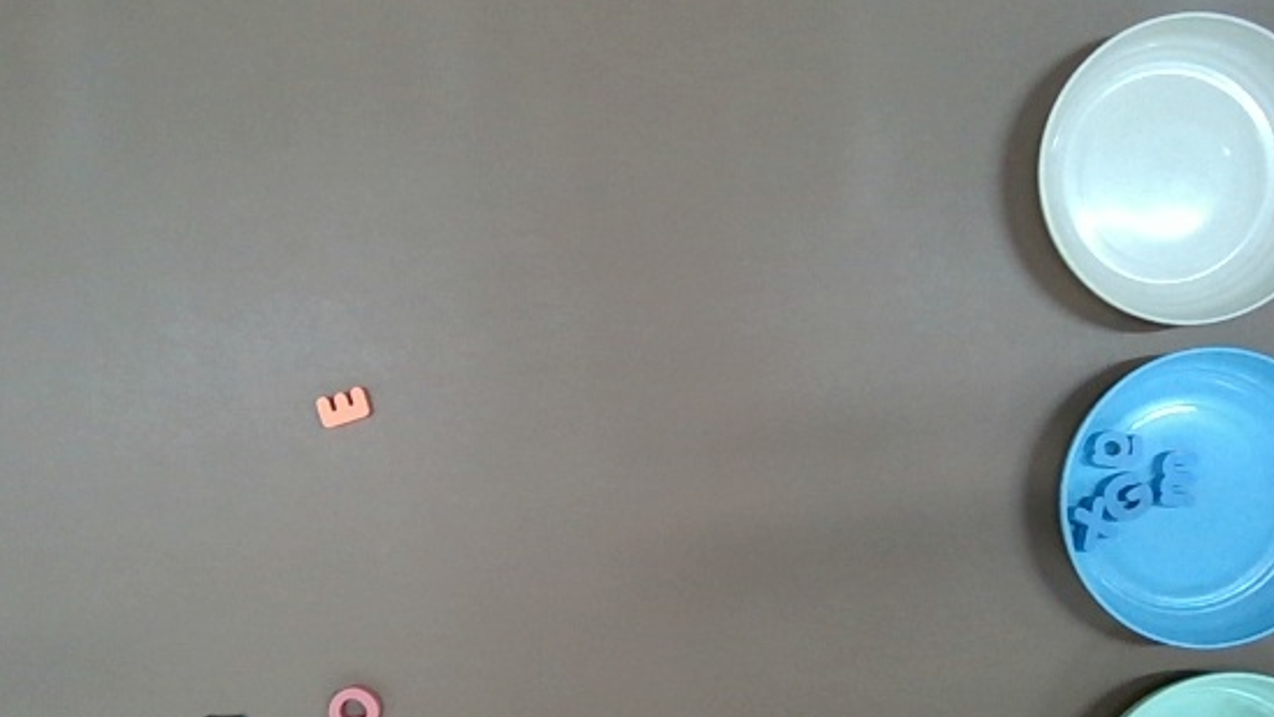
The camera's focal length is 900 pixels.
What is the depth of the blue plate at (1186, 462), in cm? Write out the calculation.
True size: about 19.3 cm
Edge pixels: (1184, 353), (1184, 646)
Size in the image = 646 - 353 = 293 px
Depth = focal length * true size / size in the image = 900 * 19.3 / 293 = 59.3 cm
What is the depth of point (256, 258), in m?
0.589
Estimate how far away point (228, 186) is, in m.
0.586
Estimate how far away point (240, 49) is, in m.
0.582
